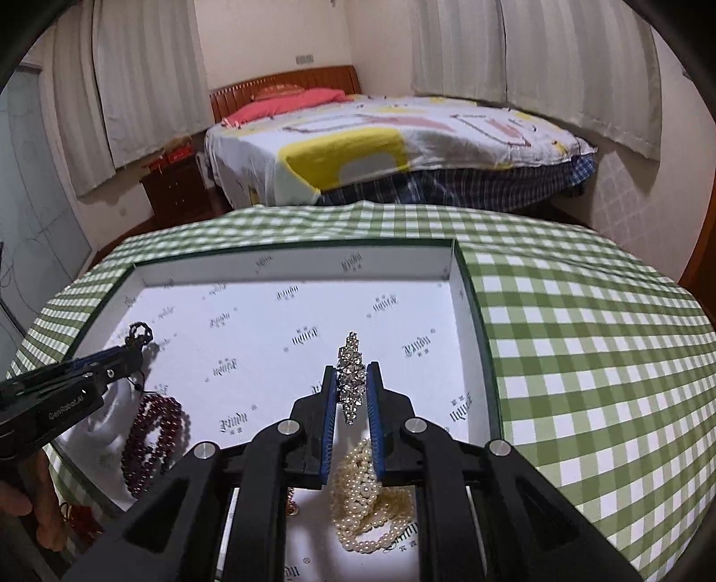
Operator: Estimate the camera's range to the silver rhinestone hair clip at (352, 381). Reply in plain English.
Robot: 120 millimetres or so.
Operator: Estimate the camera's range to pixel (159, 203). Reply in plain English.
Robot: 1539 millimetres or so.
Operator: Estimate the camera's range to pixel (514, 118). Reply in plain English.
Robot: 750 millimetres or so.
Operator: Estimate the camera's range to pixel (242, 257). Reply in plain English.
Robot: 211 millimetres or so.
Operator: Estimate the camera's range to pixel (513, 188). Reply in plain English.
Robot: 608 millimetres or so.
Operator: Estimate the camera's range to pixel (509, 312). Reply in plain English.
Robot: 170 millimetres or so.
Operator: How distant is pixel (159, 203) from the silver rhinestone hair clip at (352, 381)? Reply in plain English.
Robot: Somewhere around 2135 millimetres.
